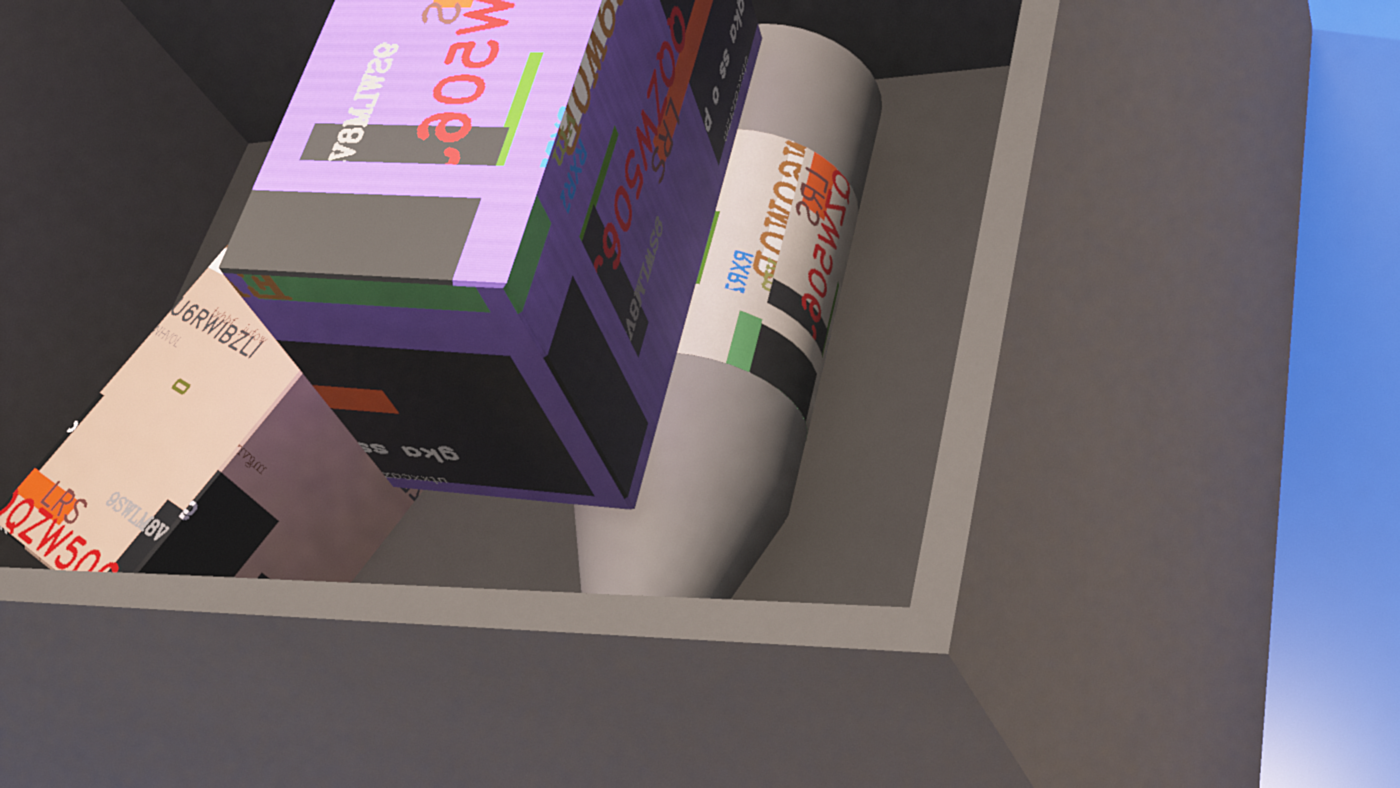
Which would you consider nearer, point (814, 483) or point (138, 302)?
point (814, 483)

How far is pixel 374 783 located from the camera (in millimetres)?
286

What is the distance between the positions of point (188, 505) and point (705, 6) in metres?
0.194

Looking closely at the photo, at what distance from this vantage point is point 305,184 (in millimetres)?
363

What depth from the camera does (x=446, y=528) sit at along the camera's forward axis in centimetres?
51.4

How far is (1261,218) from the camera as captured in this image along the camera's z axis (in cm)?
39.6

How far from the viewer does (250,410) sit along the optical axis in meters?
0.474

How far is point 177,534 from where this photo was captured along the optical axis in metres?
0.462

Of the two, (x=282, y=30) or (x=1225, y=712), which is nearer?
(x=1225, y=712)

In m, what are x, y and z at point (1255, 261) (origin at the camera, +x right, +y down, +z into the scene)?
(0.127, -0.030, 0.386)

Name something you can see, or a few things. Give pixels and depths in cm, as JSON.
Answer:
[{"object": "box", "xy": [497, 230], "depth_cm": 34.3}]

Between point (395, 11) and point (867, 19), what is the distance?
0.616 feet

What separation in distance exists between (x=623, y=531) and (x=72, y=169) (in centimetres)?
27.9

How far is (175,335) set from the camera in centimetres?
50.5

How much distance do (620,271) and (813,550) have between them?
0.354 ft

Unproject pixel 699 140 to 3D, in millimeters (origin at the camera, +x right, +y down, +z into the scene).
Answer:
(0, -66, 440)

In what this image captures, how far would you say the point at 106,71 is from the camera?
1.963ft

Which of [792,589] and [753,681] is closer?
[753,681]
